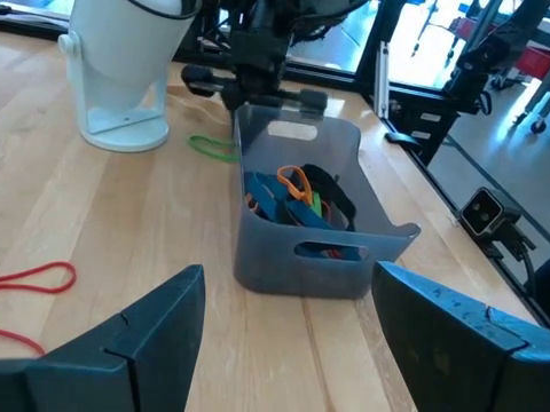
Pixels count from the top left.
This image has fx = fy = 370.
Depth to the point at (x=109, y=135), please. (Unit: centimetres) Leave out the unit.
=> 42.0
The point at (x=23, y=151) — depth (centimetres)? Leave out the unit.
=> 38.0
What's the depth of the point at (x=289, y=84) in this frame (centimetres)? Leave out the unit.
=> 75.6
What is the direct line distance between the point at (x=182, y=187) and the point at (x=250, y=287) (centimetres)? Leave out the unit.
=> 14.8
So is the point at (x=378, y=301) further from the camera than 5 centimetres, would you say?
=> Yep
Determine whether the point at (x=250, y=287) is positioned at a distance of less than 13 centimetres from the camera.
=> Nope
